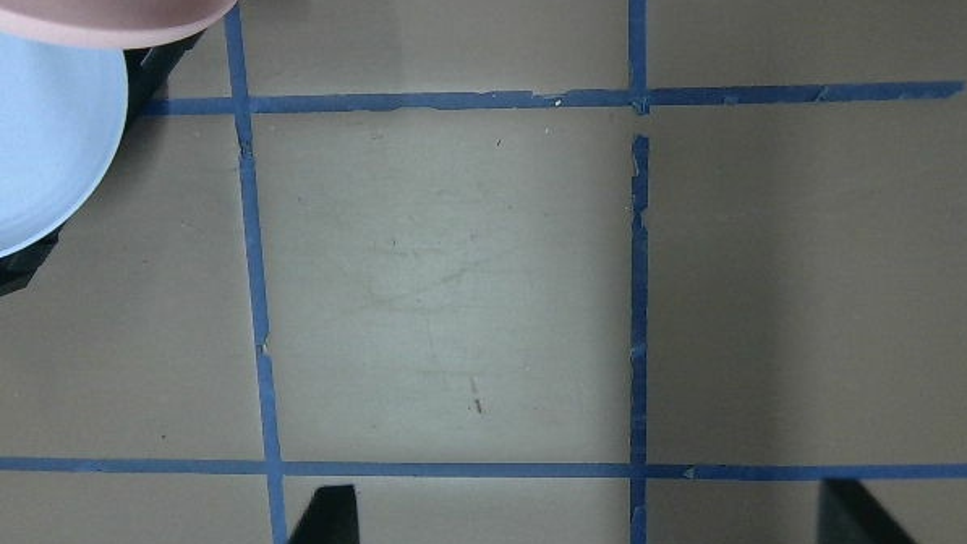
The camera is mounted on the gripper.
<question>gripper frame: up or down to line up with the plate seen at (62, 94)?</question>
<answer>Shift up.</answer>
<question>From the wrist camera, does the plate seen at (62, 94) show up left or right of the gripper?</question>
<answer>Pretty sure it's left.</answer>
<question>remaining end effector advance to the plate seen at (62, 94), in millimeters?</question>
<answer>286 millimeters in the pointing direction.</answer>
